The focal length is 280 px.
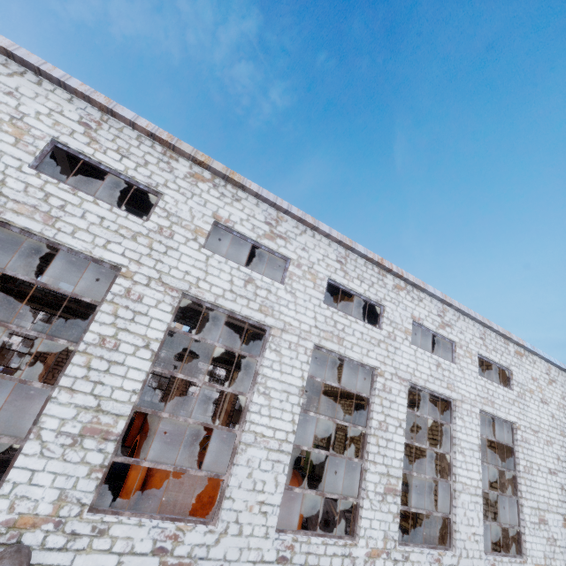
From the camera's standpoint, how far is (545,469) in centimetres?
1366

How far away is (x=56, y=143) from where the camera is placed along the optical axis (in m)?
7.45

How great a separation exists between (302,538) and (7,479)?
696 cm

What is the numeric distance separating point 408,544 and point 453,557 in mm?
2085

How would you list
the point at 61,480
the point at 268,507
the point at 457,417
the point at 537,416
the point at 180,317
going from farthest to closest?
the point at 180,317 > the point at 537,416 > the point at 457,417 > the point at 268,507 > the point at 61,480

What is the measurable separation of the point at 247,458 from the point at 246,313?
3899 millimetres

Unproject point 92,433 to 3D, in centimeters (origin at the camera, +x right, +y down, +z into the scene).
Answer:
(-417, 330, 620)

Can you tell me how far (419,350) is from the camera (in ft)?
38.5

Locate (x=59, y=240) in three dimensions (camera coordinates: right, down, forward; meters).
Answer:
(-5.40, -1.02, 6.84)

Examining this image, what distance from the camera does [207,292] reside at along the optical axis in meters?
8.20

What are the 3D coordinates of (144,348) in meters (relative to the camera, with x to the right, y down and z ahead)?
(-3.47, 1.63, 7.09)

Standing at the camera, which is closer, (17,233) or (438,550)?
(17,233)

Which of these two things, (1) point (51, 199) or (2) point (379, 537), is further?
(2) point (379, 537)

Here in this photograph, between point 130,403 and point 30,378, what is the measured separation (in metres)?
19.3

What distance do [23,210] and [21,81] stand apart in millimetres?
3671

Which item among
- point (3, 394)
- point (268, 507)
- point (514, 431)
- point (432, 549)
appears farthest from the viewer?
point (3, 394)

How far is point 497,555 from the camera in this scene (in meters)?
11.0

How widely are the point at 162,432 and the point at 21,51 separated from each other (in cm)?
1931

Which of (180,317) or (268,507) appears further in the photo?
(180,317)

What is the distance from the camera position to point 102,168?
25.7 feet

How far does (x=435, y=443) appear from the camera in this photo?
1717 centimetres

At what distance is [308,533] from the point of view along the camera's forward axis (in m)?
7.91

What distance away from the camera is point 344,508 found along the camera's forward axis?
17.2 meters
